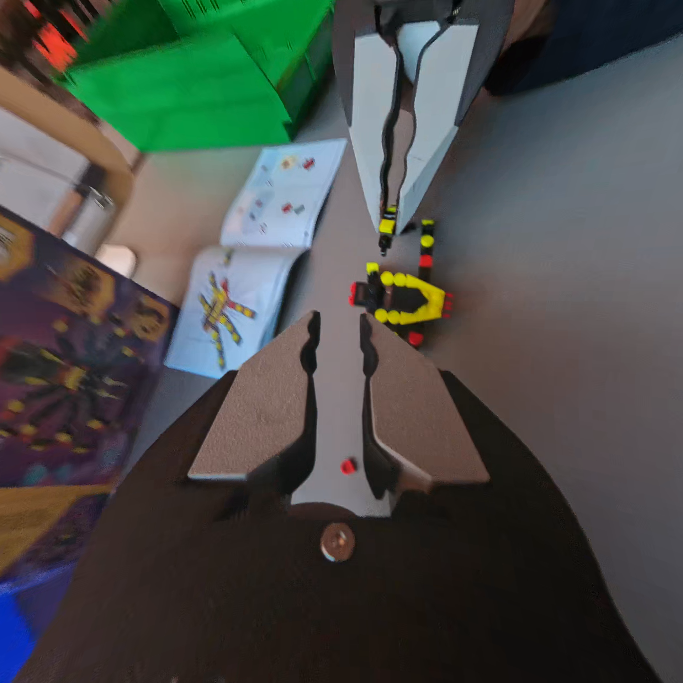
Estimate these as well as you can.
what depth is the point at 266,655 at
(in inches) 1.5 inches or so.
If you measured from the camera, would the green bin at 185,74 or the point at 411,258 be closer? I'd say the point at 411,258.
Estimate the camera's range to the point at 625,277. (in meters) I'd estimate 0.170 meters.
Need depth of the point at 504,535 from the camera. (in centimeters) About 5.4 centimeters.
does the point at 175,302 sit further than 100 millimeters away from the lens Yes.
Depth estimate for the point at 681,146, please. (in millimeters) 188 millimeters.
